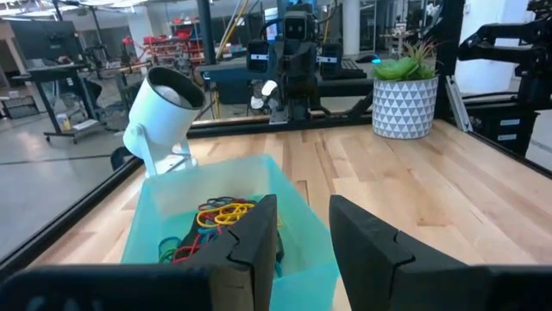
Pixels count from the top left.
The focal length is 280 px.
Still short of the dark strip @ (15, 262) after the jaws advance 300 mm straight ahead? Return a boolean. false
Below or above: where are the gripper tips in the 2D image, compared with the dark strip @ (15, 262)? above
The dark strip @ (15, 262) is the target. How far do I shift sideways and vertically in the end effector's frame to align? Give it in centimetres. 33.1 cm left; 17.9 cm down
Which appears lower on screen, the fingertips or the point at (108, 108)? the fingertips
